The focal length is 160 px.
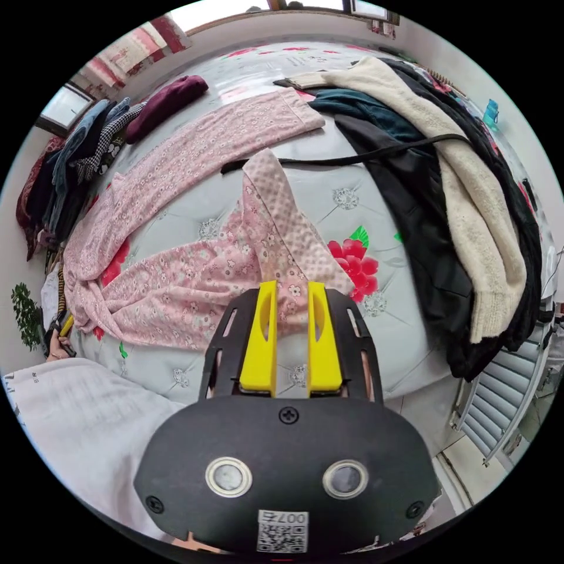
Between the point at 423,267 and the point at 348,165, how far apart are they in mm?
173

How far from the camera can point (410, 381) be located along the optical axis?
0.17m

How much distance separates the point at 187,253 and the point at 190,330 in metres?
0.10

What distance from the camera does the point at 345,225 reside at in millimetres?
188

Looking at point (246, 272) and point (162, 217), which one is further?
point (162, 217)

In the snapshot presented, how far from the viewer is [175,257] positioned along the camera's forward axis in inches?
7.89

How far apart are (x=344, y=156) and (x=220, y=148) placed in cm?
20.9

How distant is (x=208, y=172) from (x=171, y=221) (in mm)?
100

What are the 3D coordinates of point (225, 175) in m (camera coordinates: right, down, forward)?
(-0.089, -0.173, 0.211)

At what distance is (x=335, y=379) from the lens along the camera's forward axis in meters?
0.06

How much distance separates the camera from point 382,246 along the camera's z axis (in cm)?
18.1

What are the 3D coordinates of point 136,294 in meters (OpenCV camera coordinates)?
(-0.244, 0.010, 0.208)

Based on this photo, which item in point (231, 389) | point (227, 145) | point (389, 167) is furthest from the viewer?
point (227, 145)

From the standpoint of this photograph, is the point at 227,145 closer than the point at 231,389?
No

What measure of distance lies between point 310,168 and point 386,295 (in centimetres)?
19.9

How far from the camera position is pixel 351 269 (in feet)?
0.61

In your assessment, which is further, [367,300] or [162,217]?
[162,217]

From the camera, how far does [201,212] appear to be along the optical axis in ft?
0.70

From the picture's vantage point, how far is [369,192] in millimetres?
184

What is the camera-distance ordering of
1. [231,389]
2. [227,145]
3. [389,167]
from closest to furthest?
[231,389] → [389,167] → [227,145]

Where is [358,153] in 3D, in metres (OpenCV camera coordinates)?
(0.114, -0.204, 0.184)

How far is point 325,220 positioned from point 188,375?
0.29 metres

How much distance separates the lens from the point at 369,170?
18.2 centimetres
